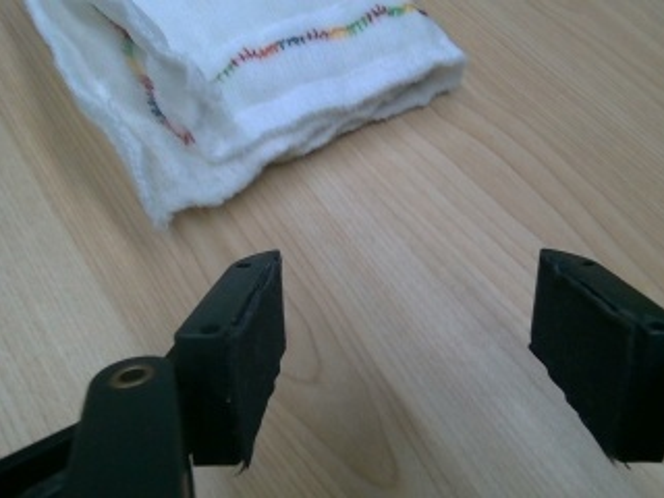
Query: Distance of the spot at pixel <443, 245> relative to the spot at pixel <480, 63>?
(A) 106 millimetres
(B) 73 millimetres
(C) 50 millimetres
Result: (A) 106 millimetres
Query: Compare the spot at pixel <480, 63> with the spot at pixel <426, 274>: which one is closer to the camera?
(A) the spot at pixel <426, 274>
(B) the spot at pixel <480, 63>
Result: (A) the spot at pixel <426, 274>
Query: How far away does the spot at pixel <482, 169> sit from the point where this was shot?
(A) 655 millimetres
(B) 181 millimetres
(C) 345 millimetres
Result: (B) 181 millimetres
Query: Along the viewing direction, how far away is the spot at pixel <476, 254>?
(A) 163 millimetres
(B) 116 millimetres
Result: (A) 163 millimetres
